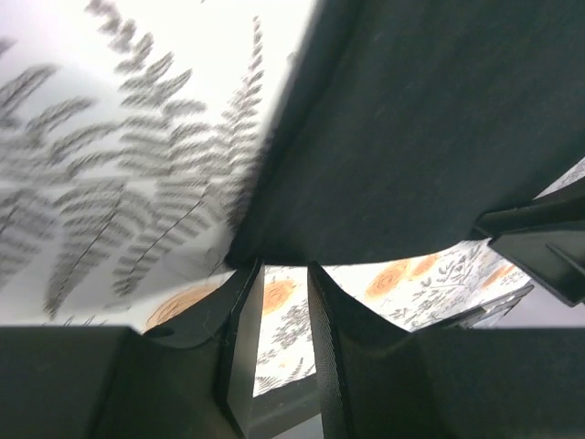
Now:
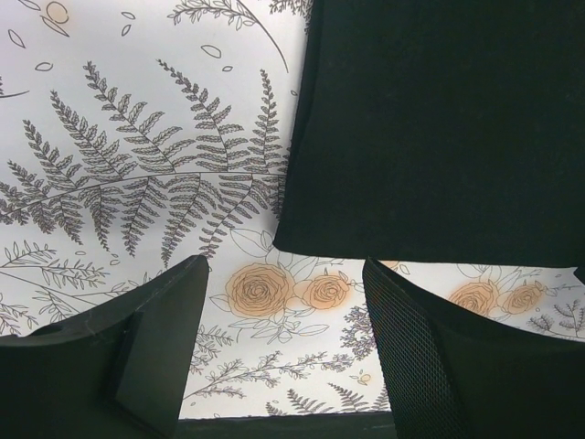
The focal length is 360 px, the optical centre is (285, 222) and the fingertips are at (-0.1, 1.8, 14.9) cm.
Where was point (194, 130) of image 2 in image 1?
[118, 112]
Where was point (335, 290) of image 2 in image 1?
[279, 294]
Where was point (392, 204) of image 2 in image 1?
[369, 209]
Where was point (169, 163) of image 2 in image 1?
[63, 166]
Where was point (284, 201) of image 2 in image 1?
[251, 208]
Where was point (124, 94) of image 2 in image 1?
out of view
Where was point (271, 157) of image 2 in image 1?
[240, 154]
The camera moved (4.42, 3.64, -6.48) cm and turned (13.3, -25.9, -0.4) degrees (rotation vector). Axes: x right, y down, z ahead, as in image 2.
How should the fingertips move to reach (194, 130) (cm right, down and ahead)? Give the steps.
Same point in image 1: (118, 112)
Lens distortion: small
Corrected for the turn = (118, 112) rotated by (-13.3, 25.9, 0.4) degrees = (295, 205)
Disparity in x = 295 - 194 = 101 px
Pixels from centre = 295 - 285 = 10 px
Depth = (focal length · move right - pixels from centre · move ahead) / disparity = (360 · 4.42 - 10 · (-6.48)) / 101 = (1591.2 - (-64.8)) / 101 = 1656 / 101 = 16.4 cm
Right of the camera = (x - centre x) · depth / focal length = (194 - 285) · 16.4 / 360 = -4.1 cm
Down from the camera = (y - centre y) · depth / focal length = (130 - 222) · 16.4 / 360 = -4.2 cm
From the fingertips = (right, down, depth) - fingertips = (-4.1, -4.2, 16.4) - (-0.1, 1.8, 14.9) = (-4.0, -6.0, 1.5) cm
Between the fingers? no
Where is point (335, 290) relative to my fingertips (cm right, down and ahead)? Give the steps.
Same point in image 1: (279, 294)
Lens distortion: small
Corrected for the turn = (279, 294) rotated by (-13.3, 25.9, 0.4) degrees = (459, 402)
Disparity in x = 459 - 335 = 124 px
Pixels from centre = 459 - 285 = 174 px
Depth = (focal length · move right - pixels from centre · move ahead) / disparity = (360 · 4.42 - 174 · (-6.48)) / 124 = (1591.2 - (-1127.52)) / 124 = 2718.72 / 124 = 21.9 cm
Right of the camera = (x - centre x) · depth / focal length = (335 - 285) · 21.9 / 360 = 3.0 cm
Down from the camera = (y - centre y) · depth / focal length = (290 - 222) · 21.9 / 360 = 4.1 cm
From the fingertips = (right, down, depth) - fingertips = (3.0, 4.1, 21.9) - (-0.1, 1.8, 14.9) = (3.1, 2.3, 7.0) cm
Between the fingers? no
